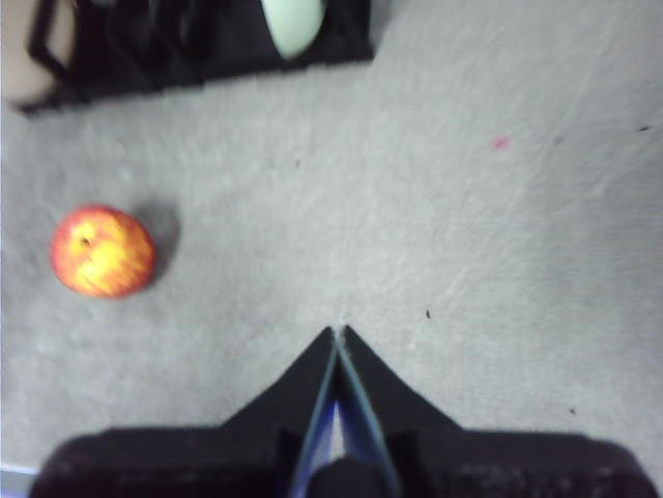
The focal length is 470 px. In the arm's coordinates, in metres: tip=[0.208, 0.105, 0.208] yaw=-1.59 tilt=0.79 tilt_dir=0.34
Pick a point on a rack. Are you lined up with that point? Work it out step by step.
Rack: pixel (197, 47)
Where the gripper would land, going straight down: (434, 386)
Gap right in the image ≈ -0.201 m
Gap up in the image ≈ 0.308 m
Image right, in the arm's axes = (cos(yaw), sin(yaw)) = (cos(-1.59), sin(-1.59)) = (-0.019, -1.000)
Image up, in the arm's axes = (-sin(yaw), cos(yaw)) = (1.000, -0.019)
Move = gap right × image right + gap up × image up = -0.201 × (-0.019, -1.000) + 0.308 × (1.000, -0.019) = (0.312, 0.195) m
Target = tip + move = (0.208, 0.105) + (0.312, 0.195) = (0.520, 0.300) m
Distance to move = √(0.312² + 0.195²) = 0.368 m
Lined up (within 0.02 m)? 0.368 ≥ 0.02, so no
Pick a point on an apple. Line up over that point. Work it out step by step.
Apple: pixel (102, 252)
Where the gripper would land, going straight down: (434, 386)
Gap right in the image ≈ -0.236 m
Gap up in the image ≈ 0.095 m
Image right, in the arm's axes = (cos(yaw), sin(yaw)) = (cos(-1.59), sin(-1.59)) = (-0.019, -1.000)
Image up, in the arm's axes = (-sin(yaw), cos(yaw)) = (1.000, -0.019)
Move = gap right × image right + gap up × image up = -0.236 × (-0.019, -1.000) + 0.095 × (1.000, -0.019) = (0.099, 0.234) m
Target = tip + move = (0.208, 0.105) + (0.099, 0.234) = (0.307, 0.339) m
Distance to move = √(0.099² + 0.234²) = 0.254 m
Lined up before the move (within 0.02 m)? 0.254 ≥ 0.02, so no
